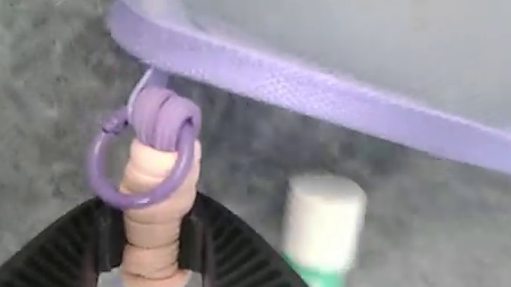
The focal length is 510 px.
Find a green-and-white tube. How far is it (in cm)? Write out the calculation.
Pixel: (322, 237)
Edges: (282, 237), (357, 250)
Size in pixels = √((357 - 282)² + (250 - 237)²) = 76 px
Real size ≈ 2.0 cm
Distance = focal length · real size / size in pixels = 510 · 2.0 / 76 = 13.4 cm
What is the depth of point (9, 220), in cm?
15.3
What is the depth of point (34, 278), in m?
0.09
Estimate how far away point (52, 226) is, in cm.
10.9
